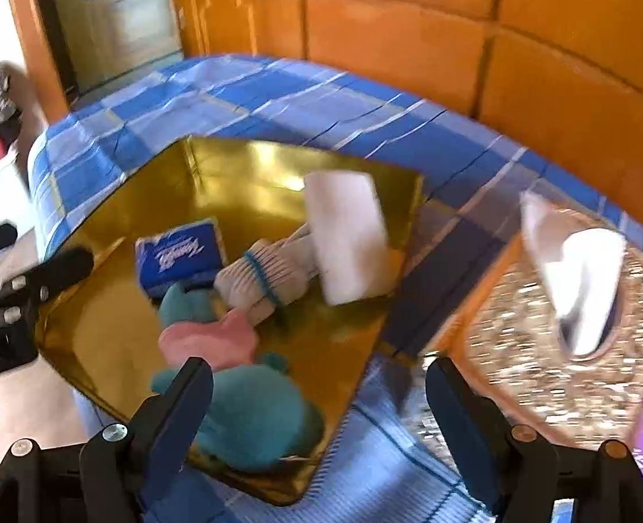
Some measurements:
| viewer distance to the ornate gold tissue box @ [572, 323] (centimetres) | 12.9 |
| the teal-and-pink plush toy @ [257, 415] z distance from camera (centimetres) | 15.8 |
| the surface at [416, 14] z distance from camera (centimetres) | 43.8 |
| range to the surface at [443, 367] (centimetres) | 10.1 |
| the surface at [198, 35]-the surface at [261, 275] closer to camera | surface at [261, 275] |
| the surface at [172, 343] depth value (centimetres) | 20.7 |
| depth of the surface at [281, 469] (centimetres) | 14.9 |
